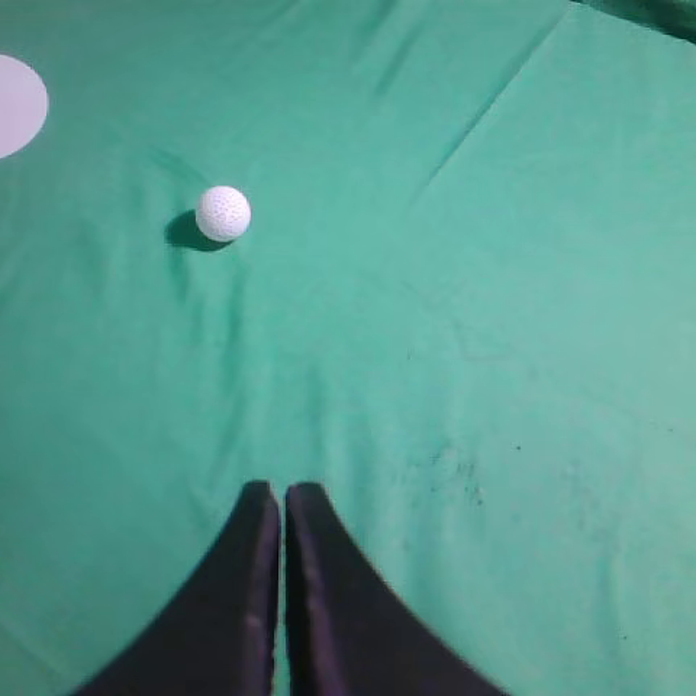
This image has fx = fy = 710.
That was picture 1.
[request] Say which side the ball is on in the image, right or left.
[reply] left
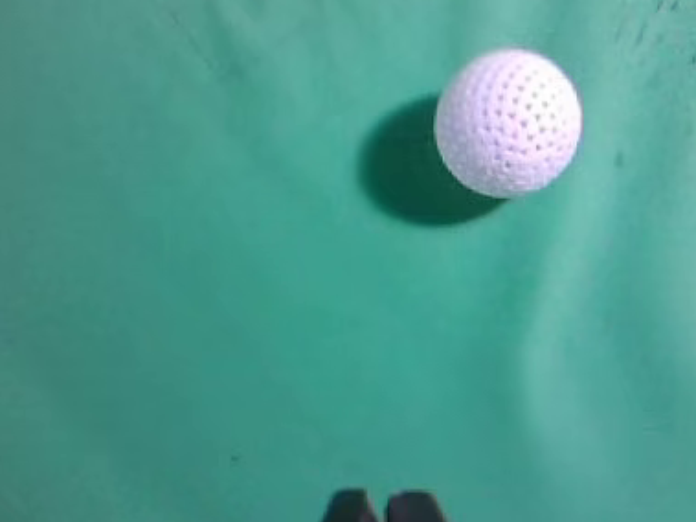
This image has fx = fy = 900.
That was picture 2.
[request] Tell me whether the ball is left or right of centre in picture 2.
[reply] right
